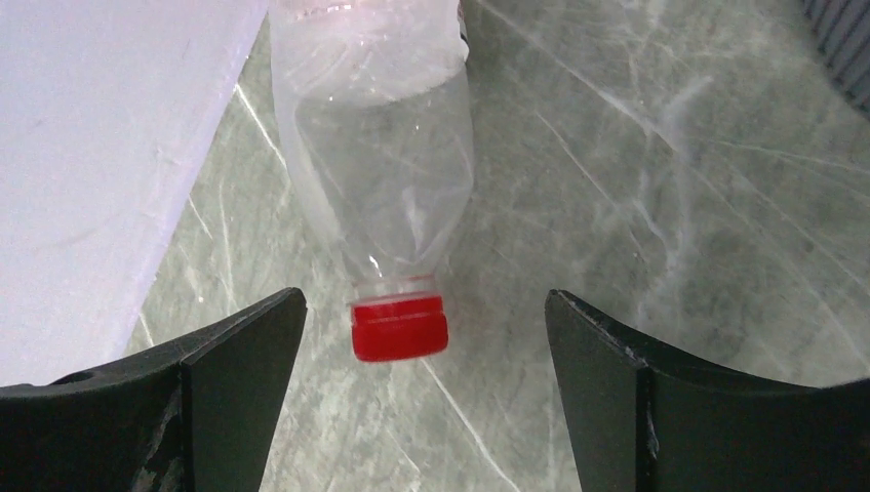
Prompt: If you spun the picture half a turn, which of the red cap seen at <400, 327> or the bottle seen at <369, 82> would sit lower in the frame? Answer in JSON.
Response: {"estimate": "the bottle"}

Prompt: In a y-up frame laid over the photo, is the y component of the offset vector from the bottle seen at <369, 82> toward the red cap seen at <400, 327> positive or negative? Answer in JSON.
Response: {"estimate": "negative"}

